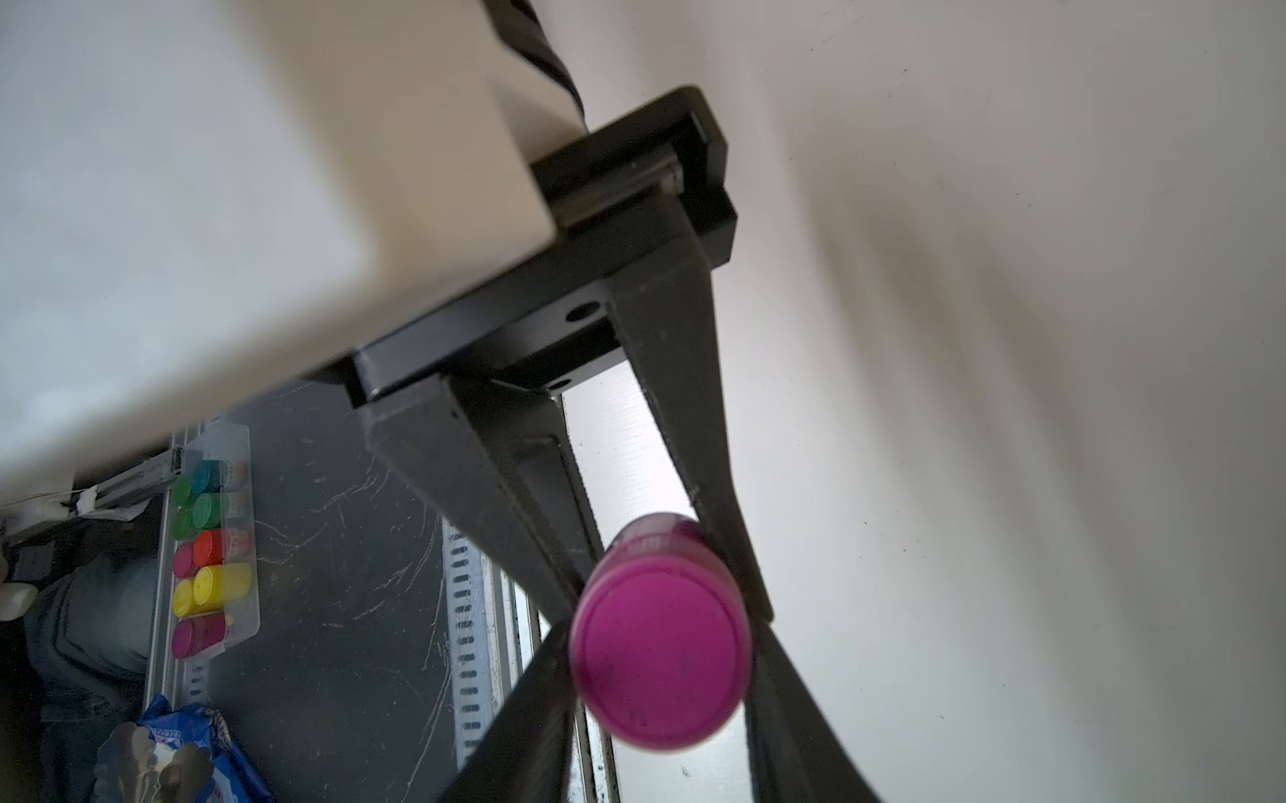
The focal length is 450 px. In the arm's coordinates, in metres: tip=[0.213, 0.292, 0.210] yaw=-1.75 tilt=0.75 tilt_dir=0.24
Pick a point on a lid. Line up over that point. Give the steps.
Lid: pixel (659, 650)
Where the gripper would land: (649, 653)
Error right in the picture ≈ 0.006 m
Error up in the picture ≈ 0.005 m
Picture right, in the arm's axes = (cos(yaw), sin(yaw)) = (cos(-1.75), sin(-1.75)) = (-0.178, -0.984)
Picture up, in the arm's axes = (-sin(yaw), cos(yaw)) = (0.984, -0.178)
Move = error right × picture right + error up × picture up = 0.006 × (-0.178, -0.984) + 0.005 × (0.984, -0.178) = (0.004, -0.007) m
Goal = tip + move = (0.213, 0.292) + (0.004, -0.007) = (0.217, 0.285) m
Distance to move = √(0.004² + (-0.007)²) = 0.008 m
Already lined up (within 0.02 m)? 0.008 < 0.02, so yes
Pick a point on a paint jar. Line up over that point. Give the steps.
Paint jar: pixel (652, 539)
Where the gripper would land: (649, 653)
Error right in the picture ≈ 0.004 m
Error up in the picture ≈ 0.023 m
Picture right, in the arm's axes = (cos(yaw), sin(yaw)) = (cos(-1.75), sin(-1.75)) = (-0.178, -0.984)
Picture up, in the arm's axes = (-sin(yaw), cos(yaw)) = (0.984, -0.178)
Move = error right × picture right + error up × picture up = 0.004 × (-0.178, -0.984) + 0.023 × (0.984, -0.178) = (0.022, -0.008) m
Goal = tip + move = (0.213, 0.292) + (0.022, -0.008) = (0.235, 0.284) m
Distance to move = √(0.022² + (-0.008)²) = 0.023 m
Already lined up (within 0.02 m)? 0.023 ≥ 0.02, so no
